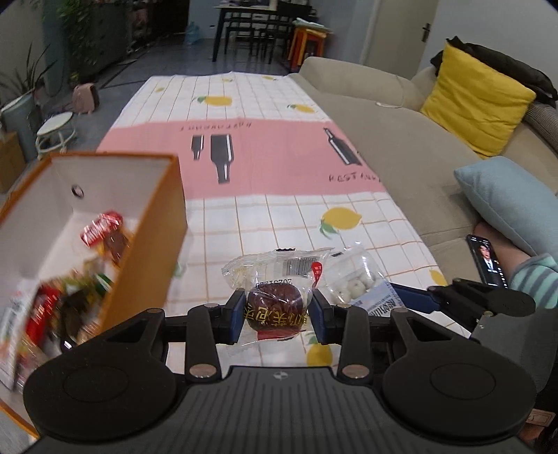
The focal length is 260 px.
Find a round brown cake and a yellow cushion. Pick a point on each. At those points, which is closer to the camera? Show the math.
Round brown cake: at (274, 306), depth ~ 12.9 cm
Yellow cushion: at (473, 101), depth ~ 69.9 cm
Compare the depths: 12.9 < 69.9
Closer: round brown cake
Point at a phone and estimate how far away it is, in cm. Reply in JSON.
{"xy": [485, 257], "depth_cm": 39.4}
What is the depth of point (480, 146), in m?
0.73
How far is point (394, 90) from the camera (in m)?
0.97
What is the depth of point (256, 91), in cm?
74.6
